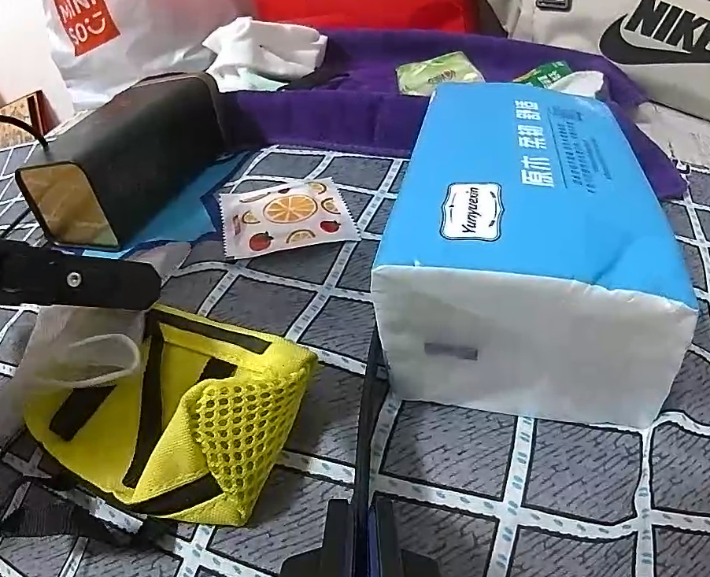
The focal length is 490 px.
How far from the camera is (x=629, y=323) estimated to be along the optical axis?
109 mm

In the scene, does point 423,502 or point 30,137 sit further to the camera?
point 30,137

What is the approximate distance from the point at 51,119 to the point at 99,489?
945 millimetres

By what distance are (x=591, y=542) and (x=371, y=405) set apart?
0.079 metres

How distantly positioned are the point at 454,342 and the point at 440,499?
4.5cm

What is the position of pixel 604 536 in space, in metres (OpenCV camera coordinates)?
(0.070, 0.065, 0.109)

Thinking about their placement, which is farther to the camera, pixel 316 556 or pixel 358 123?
pixel 358 123

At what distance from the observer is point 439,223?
0.423ft

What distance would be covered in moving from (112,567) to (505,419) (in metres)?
0.135

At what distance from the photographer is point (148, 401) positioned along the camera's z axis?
14.9cm

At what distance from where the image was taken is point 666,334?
0.107 m

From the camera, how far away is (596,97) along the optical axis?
0.252m

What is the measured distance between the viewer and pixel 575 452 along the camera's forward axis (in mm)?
130

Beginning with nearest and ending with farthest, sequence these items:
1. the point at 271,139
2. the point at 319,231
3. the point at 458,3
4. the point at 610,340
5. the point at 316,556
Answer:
the point at 316,556 < the point at 610,340 < the point at 319,231 < the point at 271,139 < the point at 458,3

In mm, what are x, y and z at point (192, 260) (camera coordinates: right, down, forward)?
(-79, -16, 228)

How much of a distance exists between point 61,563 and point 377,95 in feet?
0.895

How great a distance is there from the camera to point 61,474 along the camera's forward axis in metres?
0.144

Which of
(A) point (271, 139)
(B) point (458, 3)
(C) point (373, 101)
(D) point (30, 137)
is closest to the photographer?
(C) point (373, 101)

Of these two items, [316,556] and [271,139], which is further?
[271,139]

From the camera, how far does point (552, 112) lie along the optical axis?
0.591 ft

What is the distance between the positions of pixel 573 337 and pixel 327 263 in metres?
0.122

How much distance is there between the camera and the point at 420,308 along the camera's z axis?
12.5 centimetres

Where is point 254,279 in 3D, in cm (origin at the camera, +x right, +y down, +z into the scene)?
(-4.4, -0.5, 21.1)
